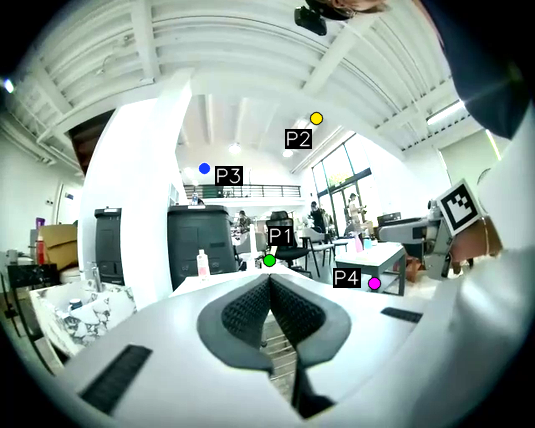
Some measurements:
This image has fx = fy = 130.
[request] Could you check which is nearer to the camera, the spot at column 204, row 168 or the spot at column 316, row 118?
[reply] the spot at column 316, row 118
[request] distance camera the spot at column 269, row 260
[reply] 0.84 m
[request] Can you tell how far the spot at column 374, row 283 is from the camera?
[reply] 0.66 m
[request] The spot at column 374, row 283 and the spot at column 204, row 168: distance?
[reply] 7.05 m
